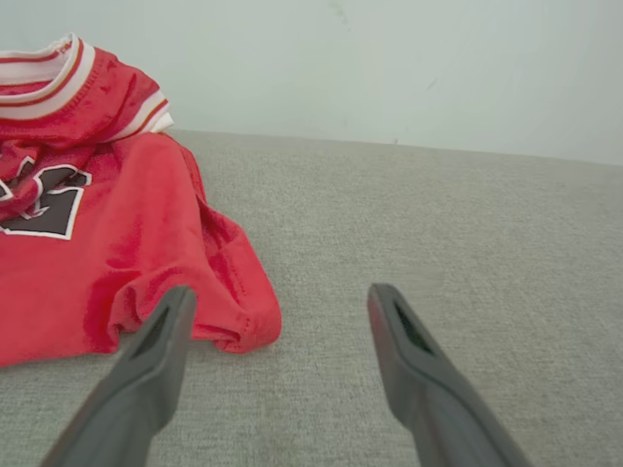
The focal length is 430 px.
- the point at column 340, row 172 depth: 33.6cm
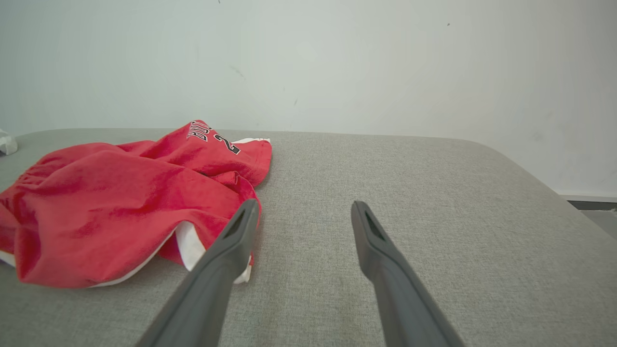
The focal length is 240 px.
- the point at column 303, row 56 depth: 61.5cm
